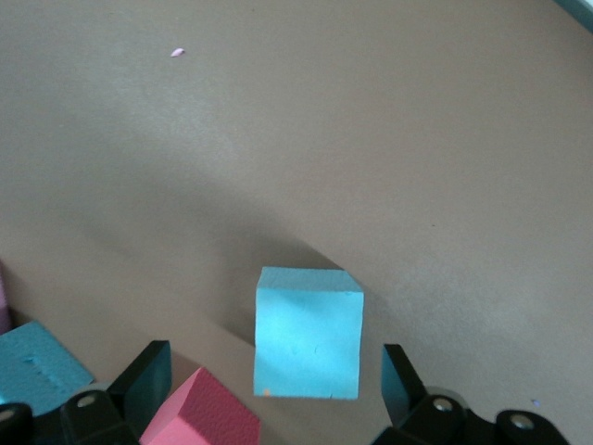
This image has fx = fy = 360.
In a top-to-bottom list of what's in the photo, would the pink block at (202, 413) be placed after the light blue block at (308, 308)?
yes
In pixel coordinates, is x of the pink block at (202, 413) minus x of the light blue block at (308, 308) positive or negative?
negative
If you removed whichever of the light blue block at (308, 308) or the pink block at (202, 413) is further left in the image, which would remain?
the light blue block
If you slide a sheet of paper down over the printed photo from its top edge, which of the pink block at (202, 413) or the light blue block at (308, 308) gets hidden first?
the light blue block
